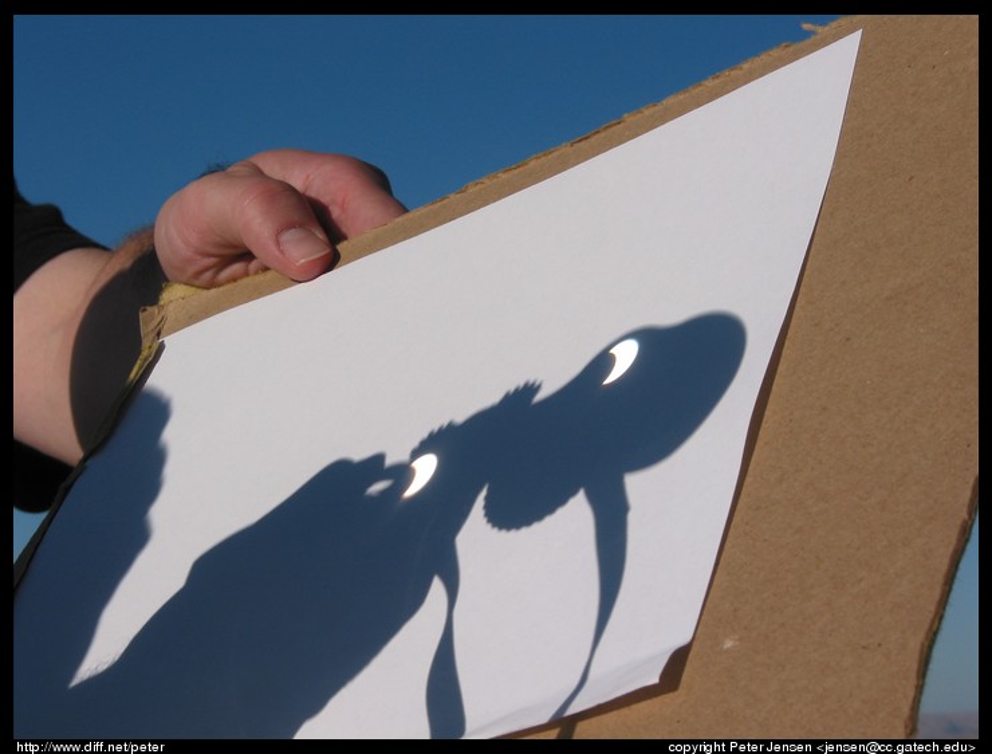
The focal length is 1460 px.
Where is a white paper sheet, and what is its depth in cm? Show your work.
Location: (518, 490)
Edges: (22, 731), (853, 67)
Apparent size = sqrt((853 - 22)^2 + (731 - 67)^2) = 1064 px
Physical size ≈ 30.0 cm
Depth = focal length * physical size / apparent size = 1460 * 30.0 / 1064 = 41.2 cm
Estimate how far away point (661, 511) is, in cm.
36.6
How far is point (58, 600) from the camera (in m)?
0.447
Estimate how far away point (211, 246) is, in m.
0.572
